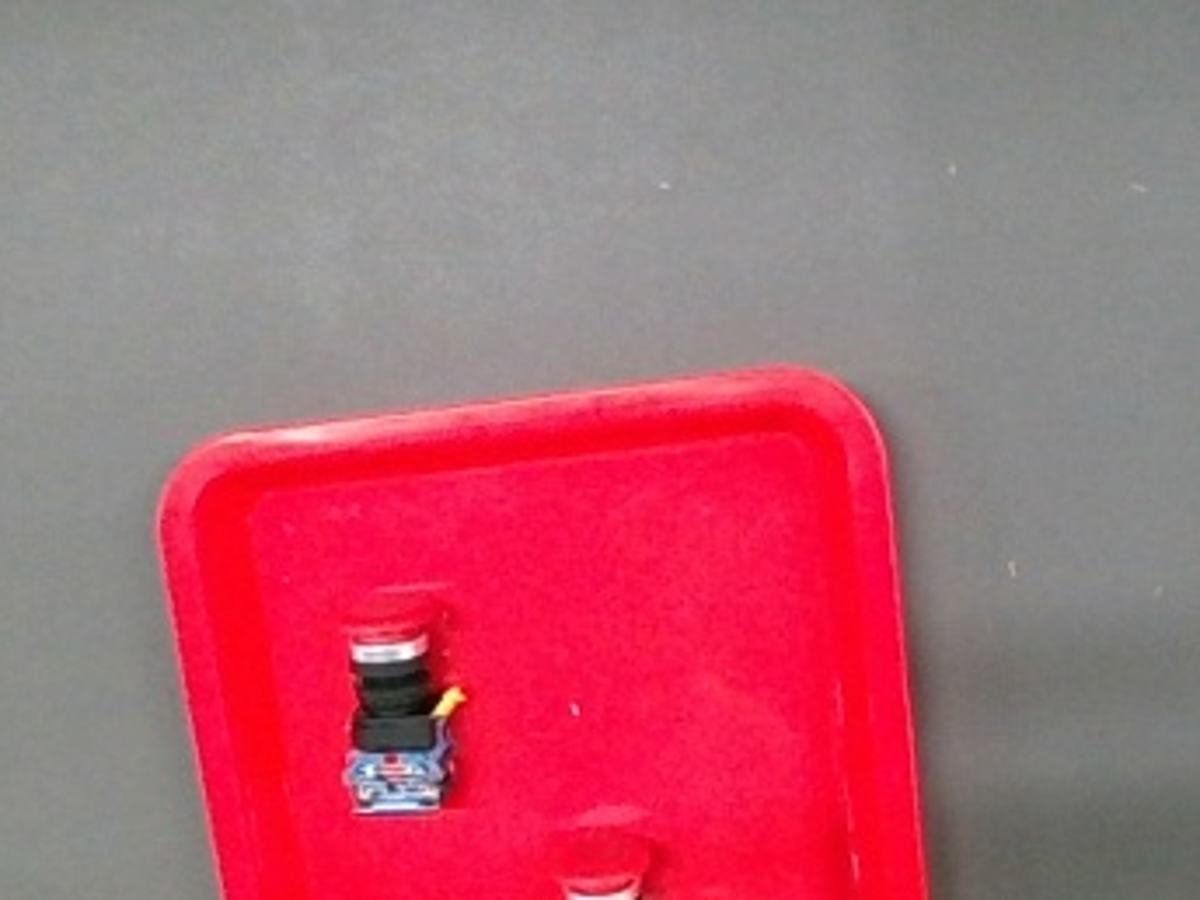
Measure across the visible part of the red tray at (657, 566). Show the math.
True size: about 26.6 cm
Edges: (222, 865), (915, 788)
Apparent size = sqrt((915 - 222)^2 + (865 - 788)^2) = 697 px
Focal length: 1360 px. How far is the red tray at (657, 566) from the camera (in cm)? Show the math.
Distance from the camera = focal length * true size / apparent size = 1360 * 26.6 / 697 = 51.9 cm
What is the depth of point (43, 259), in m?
0.506
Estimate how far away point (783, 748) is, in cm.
51.7
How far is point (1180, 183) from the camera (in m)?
0.473
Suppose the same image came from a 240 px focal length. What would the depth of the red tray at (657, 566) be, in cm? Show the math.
Distance from the camera = focal length * true size / apparent size = 240 * 26.6 / 697 = 9.2 cm
